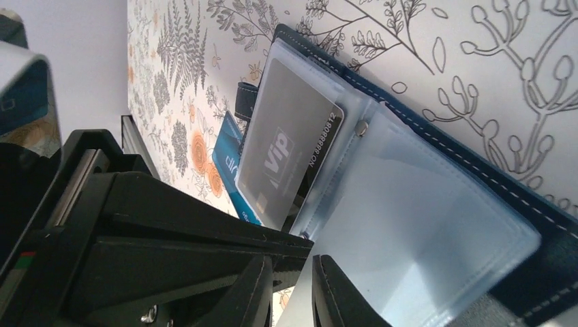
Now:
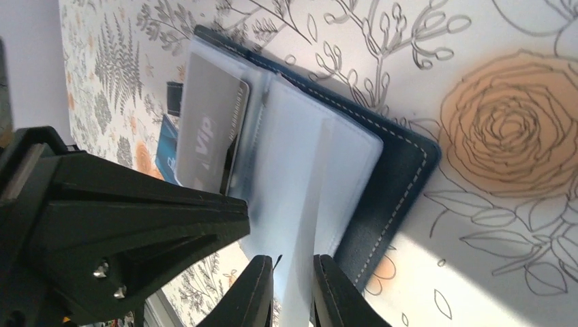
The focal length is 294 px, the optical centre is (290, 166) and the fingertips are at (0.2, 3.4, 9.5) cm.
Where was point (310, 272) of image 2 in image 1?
out of view
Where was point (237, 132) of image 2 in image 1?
[320, 159]
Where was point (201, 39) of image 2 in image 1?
[285, 43]
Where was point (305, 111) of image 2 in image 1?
[417, 158]
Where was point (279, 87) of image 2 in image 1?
[384, 122]
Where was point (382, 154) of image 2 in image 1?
[537, 251]
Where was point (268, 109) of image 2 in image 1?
[363, 142]
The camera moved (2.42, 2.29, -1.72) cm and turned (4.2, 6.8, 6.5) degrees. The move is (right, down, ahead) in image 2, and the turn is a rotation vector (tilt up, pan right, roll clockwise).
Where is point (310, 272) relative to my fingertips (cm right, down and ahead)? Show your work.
In image 1: out of view, so can't triangulate
Depth ≈ 11.3 cm
Right of the camera = (x - centre x) · depth / focal length = (310 - 290) · 11.3 / 294 = 0.8 cm
Down from the camera = (y - centre y) · depth / focal length = (272 - 166) · 11.3 / 294 = 4.1 cm
Offset = (right, down, depth) - fingertips = (0.8, 4.1, 11.3) - (0.2, 3.4, 9.5) = (0.6, 0.7, 1.8) cm
Would closing now pinch that exact spot? maybe
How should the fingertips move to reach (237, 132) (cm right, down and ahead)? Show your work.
In image 1: (320, 159)
Lens distortion: small
Corrected for the turn = (320, 159) rotated by (-4.2, -6.8, -6.5) degrees = (285, 179)
Disparity in x = 285 - 237 = 48 px
Pixels from centre = 285 - 290 = -5 px
Depth = (focal length · move right - pixels from centre · move ahead) / disparity = (294 · 2.42 - (-5) · (-1.72)) / 48 = (711.48 - 8.6) / 48 = 702.88 / 48 = 14.6 cm
Right of the camera = (x - centre x) · depth / focal length = (237 - 290) · 14.6 / 294 = -2.6 cm
Down from the camera = (y - centre y) · depth / focal length = (132 - 166) · 14.6 / 294 = -1.7 cm
Offset = (right, down, depth) - fingertips = (-2.6, -1.7, 14.6) - (0.2, 3.4, 9.5) = (-2.8, -5.1, 5.1) cm
Would closing now pinch that exact spot? no
